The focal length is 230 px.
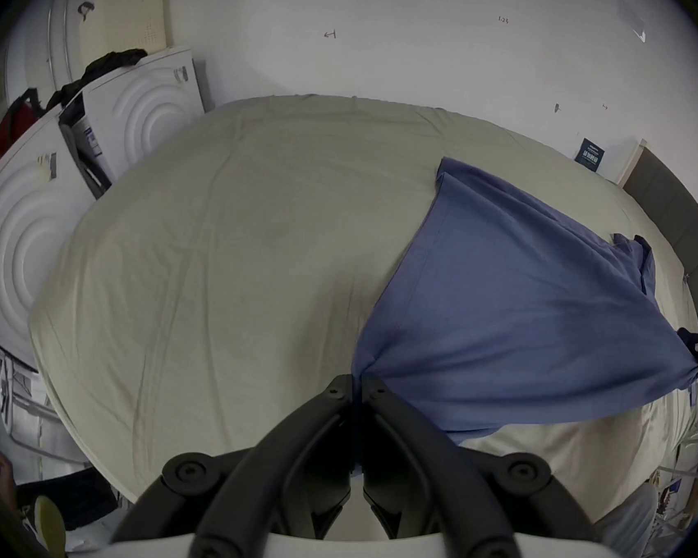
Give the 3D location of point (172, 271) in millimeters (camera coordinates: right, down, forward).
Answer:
(-224, -8, 242)

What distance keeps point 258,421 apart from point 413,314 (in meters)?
0.159

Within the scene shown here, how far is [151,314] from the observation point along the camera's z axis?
0.684ft

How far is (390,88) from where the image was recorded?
0.729 meters

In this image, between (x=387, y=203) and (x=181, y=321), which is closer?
(x=181, y=321)

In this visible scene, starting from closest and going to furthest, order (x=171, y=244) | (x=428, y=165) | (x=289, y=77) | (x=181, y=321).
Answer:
(x=181, y=321) → (x=171, y=244) → (x=428, y=165) → (x=289, y=77)

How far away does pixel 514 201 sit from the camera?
0.265 metres

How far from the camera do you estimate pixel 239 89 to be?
0.803m

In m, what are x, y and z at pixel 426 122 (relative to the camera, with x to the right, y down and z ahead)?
(0.216, -0.441, 0.539)

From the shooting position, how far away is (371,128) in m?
0.474

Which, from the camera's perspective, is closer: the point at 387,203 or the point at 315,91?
the point at 387,203

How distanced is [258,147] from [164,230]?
256 mm

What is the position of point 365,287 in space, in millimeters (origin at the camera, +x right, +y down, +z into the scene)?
(17, 8, 232)

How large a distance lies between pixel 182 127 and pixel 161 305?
0.982 m

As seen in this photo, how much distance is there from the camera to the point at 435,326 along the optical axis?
0.184 metres

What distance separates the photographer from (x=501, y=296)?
203 millimetres

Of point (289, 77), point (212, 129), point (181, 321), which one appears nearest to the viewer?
point (181, 321)

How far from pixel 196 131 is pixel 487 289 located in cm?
84.9

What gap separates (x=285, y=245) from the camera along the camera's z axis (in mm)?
261

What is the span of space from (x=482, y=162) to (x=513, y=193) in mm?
187

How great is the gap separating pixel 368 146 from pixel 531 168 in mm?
436

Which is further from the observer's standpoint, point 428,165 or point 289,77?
point 289,77

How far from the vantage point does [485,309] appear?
0.641 ft
